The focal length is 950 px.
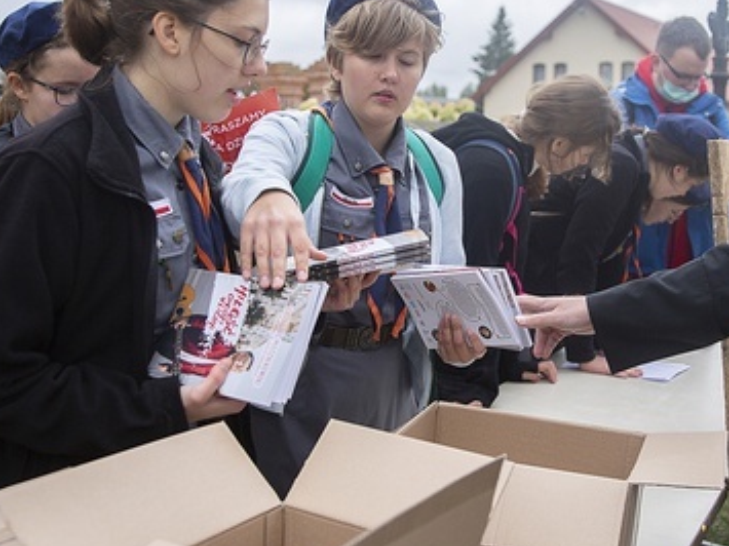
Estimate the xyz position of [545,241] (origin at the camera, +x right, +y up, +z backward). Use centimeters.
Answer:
(74, 13, -382)

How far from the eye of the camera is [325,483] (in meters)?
1.47

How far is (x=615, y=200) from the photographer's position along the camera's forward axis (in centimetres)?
374

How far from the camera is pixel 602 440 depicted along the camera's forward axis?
201 cm

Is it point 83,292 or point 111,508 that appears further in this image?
point 83,292

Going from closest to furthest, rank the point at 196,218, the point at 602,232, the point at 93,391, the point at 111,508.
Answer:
the point at 111,508 → the point at 93,391 → the point at 196,218 → the point at 602,232

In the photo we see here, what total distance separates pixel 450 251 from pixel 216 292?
1.00 metres

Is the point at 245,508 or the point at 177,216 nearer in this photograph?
the point at 245,508

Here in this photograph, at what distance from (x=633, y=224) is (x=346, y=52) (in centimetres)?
203

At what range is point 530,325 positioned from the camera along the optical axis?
229 centimetres

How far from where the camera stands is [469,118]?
3251 millimetres

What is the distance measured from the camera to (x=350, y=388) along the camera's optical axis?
2382 millimetres

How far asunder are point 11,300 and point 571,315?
1281 millimetres

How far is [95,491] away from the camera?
1.26m

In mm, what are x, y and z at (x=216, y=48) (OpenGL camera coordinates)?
(-284, 437, -1871)

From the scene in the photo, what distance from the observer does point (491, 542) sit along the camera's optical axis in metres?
1.67

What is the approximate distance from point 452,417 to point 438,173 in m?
0.84

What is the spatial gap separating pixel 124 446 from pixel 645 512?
129 cm

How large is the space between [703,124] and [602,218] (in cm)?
72

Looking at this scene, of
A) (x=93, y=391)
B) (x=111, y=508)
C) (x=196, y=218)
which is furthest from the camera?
(x=196, y=218)

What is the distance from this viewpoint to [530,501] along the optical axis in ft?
5.70

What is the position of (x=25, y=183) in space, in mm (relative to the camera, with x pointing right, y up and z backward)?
(-555, 148, -1619)

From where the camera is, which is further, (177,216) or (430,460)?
(177,216)
